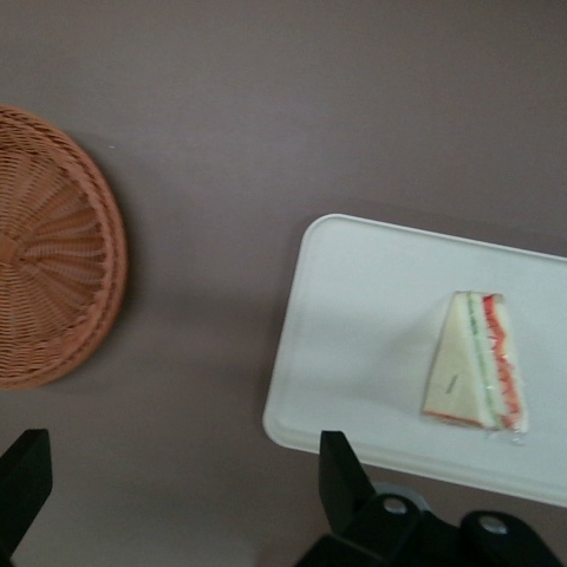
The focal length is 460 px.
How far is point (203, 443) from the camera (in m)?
0.538
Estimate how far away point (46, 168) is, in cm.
48.7
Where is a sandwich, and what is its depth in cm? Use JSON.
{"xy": [480, 363], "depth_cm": 45.9}
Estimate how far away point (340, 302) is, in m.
0.496
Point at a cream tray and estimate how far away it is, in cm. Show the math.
Pixel: (362, 307)
Edges: (426, 477), (476, 241)
Size in pixels = √((476 − 426)² + (477 − 241)²) = 241 px
Physical size ≈ 26.9 cm
Depth = focal length × physical size / size in pixels = 460 × 26.9 / 241 = 51.3 cm
